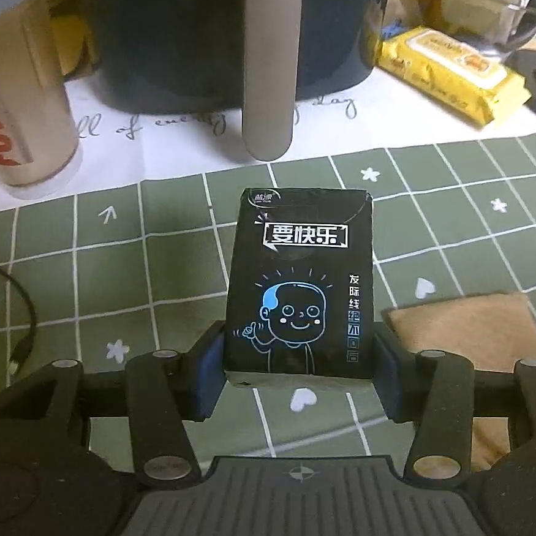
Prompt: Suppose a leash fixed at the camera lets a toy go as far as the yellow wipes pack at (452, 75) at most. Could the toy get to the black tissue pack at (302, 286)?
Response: yes

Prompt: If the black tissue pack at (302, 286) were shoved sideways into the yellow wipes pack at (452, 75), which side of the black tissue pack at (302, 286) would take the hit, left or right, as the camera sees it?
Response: right

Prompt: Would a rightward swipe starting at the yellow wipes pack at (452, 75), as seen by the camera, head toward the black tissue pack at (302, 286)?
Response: no

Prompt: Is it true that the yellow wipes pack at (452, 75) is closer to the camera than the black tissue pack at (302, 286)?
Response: no

